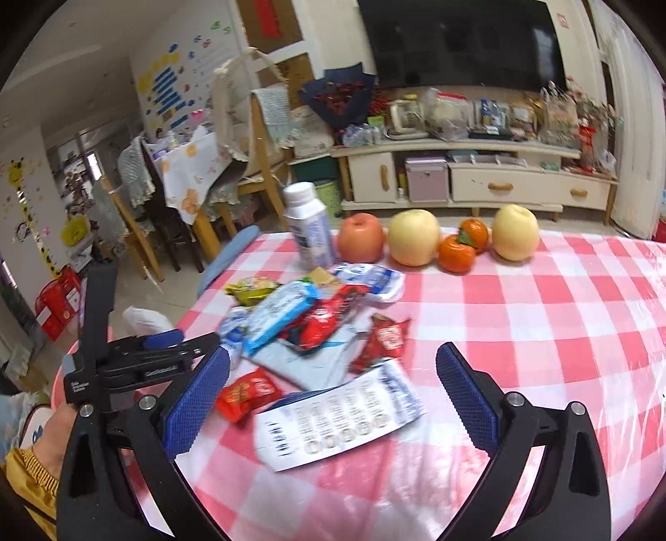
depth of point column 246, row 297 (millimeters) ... 331
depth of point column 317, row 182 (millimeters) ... 1531
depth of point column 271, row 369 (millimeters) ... 256
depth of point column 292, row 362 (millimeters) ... 249
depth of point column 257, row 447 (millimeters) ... 171
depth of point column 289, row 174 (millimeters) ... 1533
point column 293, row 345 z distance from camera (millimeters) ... 261
